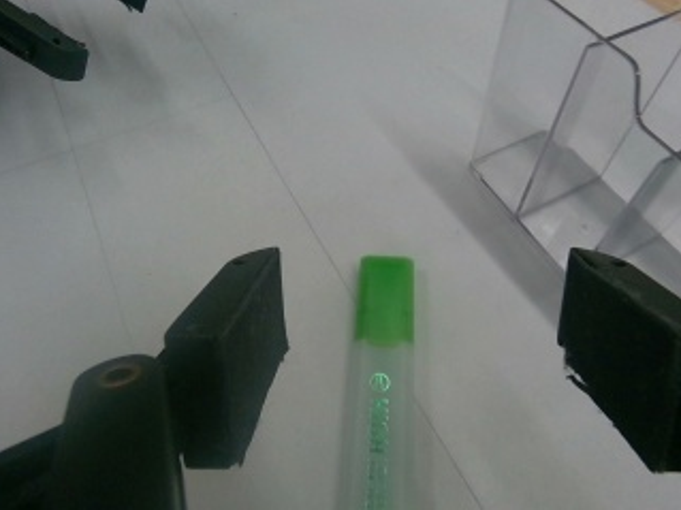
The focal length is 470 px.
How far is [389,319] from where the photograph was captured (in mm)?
185

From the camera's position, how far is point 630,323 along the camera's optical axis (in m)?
0.074

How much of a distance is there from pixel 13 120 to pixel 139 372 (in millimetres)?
277

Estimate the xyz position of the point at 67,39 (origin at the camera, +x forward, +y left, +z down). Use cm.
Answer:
(21.0, 11.8, -9.4)

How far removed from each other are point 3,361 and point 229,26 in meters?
0.240

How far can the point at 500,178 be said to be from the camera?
0.727ft

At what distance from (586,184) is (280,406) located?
145mm

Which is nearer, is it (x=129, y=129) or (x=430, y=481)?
(x=430, y=481)

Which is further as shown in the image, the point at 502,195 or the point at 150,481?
the point at 502,195

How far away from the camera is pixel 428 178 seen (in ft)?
0.792

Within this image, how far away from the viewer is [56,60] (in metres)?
0.214

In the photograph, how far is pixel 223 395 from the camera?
7.1cm

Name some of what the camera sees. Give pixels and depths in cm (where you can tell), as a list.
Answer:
- clear organizer [637,158]
- green highlighter [385,361]: 17.6 cm

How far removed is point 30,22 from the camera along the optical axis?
0.207 meters

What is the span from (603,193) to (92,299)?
0.217 meters

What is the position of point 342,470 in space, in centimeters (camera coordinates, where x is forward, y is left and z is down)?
(17.1, -0.1, 7.9)

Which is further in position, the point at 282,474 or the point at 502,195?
the point at 502,195

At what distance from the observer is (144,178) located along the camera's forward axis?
0.825 feet
